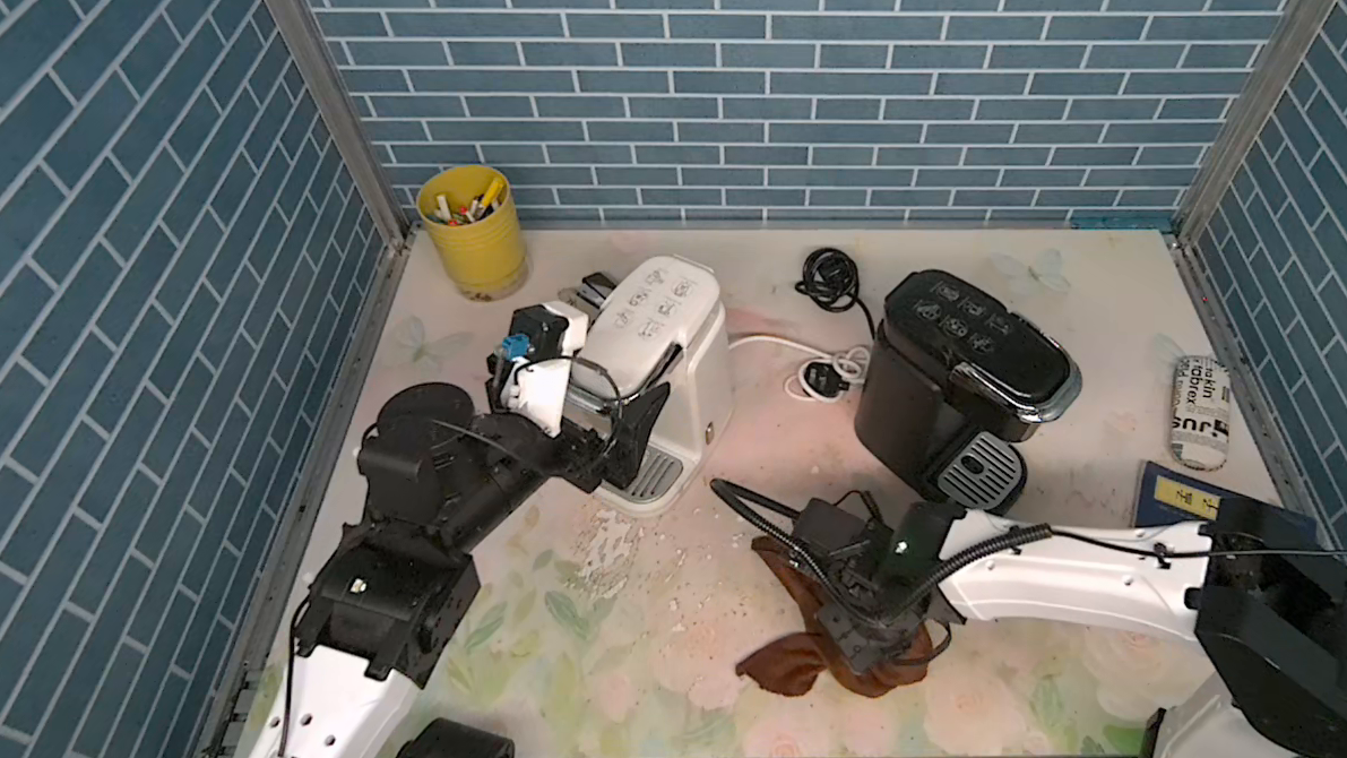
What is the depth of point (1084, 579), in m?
0.517
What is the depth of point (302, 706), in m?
0.458
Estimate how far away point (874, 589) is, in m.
0.621
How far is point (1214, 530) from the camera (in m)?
0.491
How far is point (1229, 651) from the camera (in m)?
0.434
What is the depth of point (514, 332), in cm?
56.9
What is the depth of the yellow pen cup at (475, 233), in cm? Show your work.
Actual size ≈ 18.4 cm
Opposite edges: (456, 165), (494, 301)
Apparent size = √((494 - 456)² + (301 - 165)²) = 141 px
Focal length ≈ 830 px
Depth = focal length · actual size / apparent size = 830 · 18.4 / 141 = 108.3 cm
